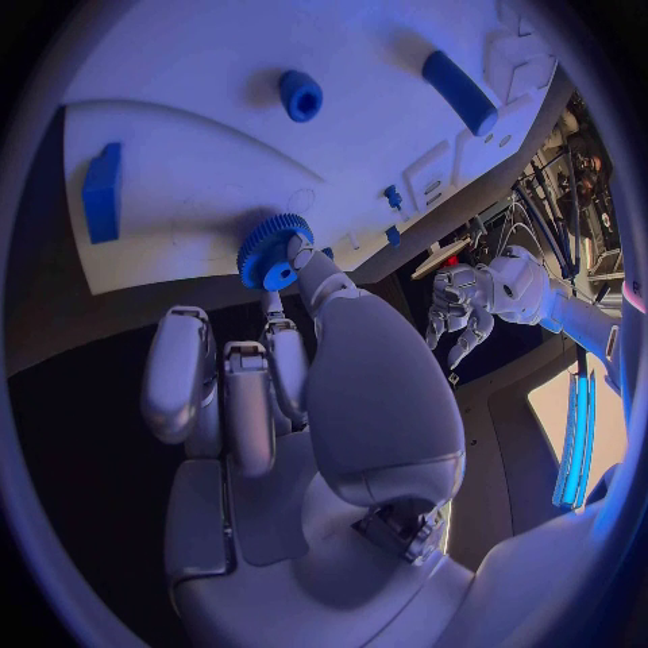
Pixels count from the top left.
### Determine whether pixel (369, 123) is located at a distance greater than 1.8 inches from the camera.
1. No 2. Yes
2.

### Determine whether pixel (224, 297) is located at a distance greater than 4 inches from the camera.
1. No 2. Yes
2.

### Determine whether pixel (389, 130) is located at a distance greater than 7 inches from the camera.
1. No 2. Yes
1.

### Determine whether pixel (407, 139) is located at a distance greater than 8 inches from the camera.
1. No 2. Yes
1.

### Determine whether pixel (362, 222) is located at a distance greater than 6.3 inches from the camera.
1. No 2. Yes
2.

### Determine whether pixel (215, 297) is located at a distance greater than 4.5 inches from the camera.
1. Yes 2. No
1.

